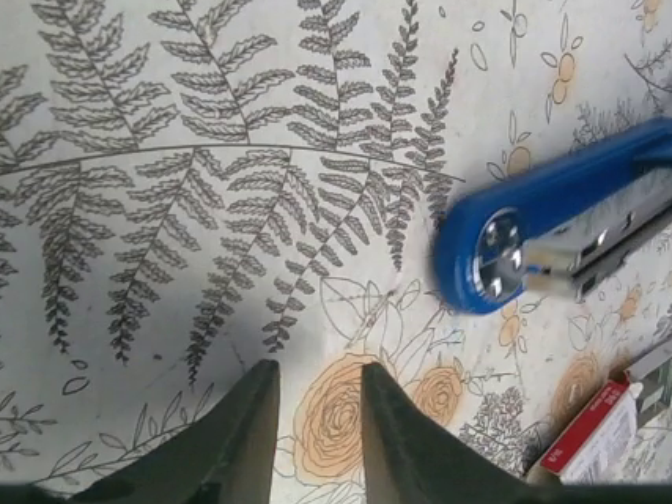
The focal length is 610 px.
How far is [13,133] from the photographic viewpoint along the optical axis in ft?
0.333

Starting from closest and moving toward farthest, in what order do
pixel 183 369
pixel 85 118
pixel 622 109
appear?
pixel 85 118, pixel 183 369, pixel 622 109

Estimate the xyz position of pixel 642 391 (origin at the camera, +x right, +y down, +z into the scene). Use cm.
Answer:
(15.5, 7.0, 30.4)

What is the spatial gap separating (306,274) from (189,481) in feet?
0.256

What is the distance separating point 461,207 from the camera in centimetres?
18.0

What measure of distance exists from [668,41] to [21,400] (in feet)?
0.867

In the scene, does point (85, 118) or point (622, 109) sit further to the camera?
point (622, 109)

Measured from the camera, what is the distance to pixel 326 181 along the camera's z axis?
149 millimetres

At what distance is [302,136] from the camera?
14.1cm

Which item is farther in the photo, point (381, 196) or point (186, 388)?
point (381, 196)

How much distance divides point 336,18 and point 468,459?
99mm

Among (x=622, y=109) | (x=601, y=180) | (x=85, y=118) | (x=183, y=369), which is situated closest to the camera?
(x=85, y=118)

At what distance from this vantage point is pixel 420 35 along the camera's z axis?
0.521ft

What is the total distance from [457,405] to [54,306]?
0.471ft

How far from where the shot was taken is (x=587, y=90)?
0.720 feet

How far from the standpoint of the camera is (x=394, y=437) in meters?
0.095

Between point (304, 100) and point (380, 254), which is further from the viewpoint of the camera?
point (380, 254)

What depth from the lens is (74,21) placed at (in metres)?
0.104

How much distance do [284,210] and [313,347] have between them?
38mm

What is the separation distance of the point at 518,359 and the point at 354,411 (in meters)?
0.086

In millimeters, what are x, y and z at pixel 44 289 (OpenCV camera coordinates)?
(-53, 7, 110)

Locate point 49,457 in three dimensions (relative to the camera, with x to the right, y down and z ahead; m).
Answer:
(-0.056, 0.040, 0.117)

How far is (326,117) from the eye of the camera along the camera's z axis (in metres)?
0.144
